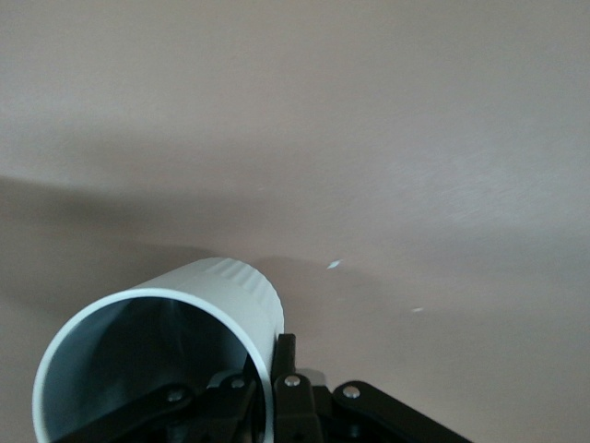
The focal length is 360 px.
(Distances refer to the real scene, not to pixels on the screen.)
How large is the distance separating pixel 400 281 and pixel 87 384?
0.20 m

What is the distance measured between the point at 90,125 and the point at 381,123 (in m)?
0.21

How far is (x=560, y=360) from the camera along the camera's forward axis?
0.26m

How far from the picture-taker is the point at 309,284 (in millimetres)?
262

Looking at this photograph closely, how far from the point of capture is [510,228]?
0.25 meters

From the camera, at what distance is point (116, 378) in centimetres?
16.1

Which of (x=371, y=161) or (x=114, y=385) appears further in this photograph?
(x=371, y=161)

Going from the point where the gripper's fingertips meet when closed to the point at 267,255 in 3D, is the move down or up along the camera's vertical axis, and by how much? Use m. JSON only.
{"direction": "up", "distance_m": 0.036}

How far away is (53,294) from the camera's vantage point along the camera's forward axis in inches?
10.50

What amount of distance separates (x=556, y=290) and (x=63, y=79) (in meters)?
0.39

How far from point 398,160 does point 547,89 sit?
0.369 feet

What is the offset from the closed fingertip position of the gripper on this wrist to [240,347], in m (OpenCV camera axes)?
(-0.023, 0.014, 0.046)

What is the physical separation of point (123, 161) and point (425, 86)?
0.22 m

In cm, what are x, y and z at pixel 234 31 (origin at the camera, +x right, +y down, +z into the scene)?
(-4.4, -13.4, 24.8)

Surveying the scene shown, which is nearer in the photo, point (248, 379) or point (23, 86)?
point (248, 379)

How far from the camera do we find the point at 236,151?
0.834ft

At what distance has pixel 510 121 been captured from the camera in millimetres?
248

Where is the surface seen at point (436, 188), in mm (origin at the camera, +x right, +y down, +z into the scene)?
(99, -24, 253)

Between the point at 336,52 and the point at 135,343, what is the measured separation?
8.72 inches

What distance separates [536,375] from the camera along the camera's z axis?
0.856 feet

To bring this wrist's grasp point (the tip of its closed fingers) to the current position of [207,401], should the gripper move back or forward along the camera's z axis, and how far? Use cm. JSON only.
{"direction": "back", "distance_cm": 5.5}

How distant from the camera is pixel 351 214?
0.841 feet

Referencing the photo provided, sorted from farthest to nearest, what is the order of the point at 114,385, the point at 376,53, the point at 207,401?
the point at 376,53, the point at 114,385, the point at 207,401

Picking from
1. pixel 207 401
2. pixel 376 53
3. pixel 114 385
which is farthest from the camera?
pixel 376 53

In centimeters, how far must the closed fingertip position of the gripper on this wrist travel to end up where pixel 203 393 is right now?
5.3

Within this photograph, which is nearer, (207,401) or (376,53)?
(207,401)

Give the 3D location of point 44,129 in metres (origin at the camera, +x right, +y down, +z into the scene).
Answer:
(-0.186, -0.069, 0.260)
